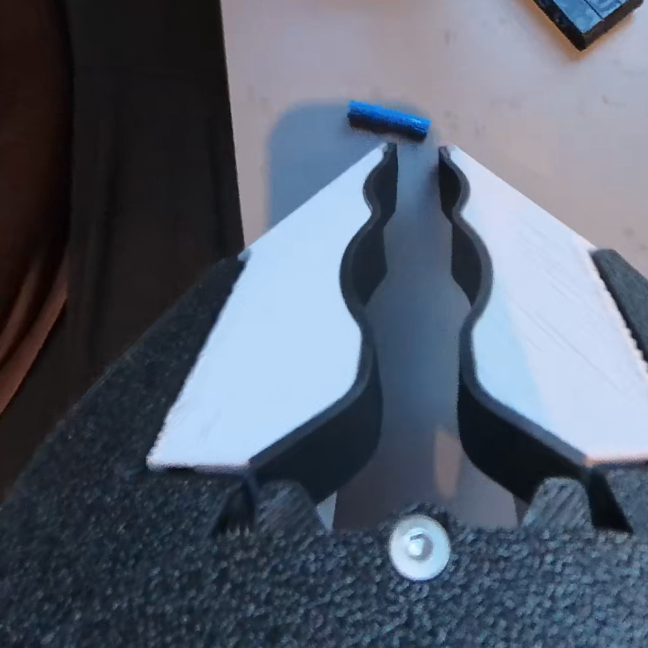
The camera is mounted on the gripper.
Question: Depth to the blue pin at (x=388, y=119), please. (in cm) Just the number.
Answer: 14.2

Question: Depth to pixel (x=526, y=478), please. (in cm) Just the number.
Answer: 7.3

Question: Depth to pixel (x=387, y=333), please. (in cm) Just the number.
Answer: 15.0

